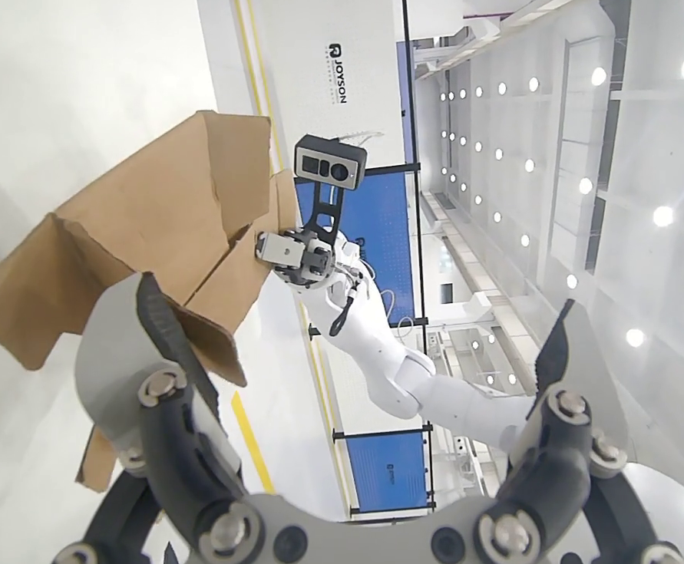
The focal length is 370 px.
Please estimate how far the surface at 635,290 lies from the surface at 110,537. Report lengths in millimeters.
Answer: about 5269 mm
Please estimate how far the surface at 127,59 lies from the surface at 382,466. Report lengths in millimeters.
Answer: about 4139 mm
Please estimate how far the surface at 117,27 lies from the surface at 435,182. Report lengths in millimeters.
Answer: about 7627 mm
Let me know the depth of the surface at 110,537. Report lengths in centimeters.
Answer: about 7.2 cm
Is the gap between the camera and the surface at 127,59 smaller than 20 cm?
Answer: no
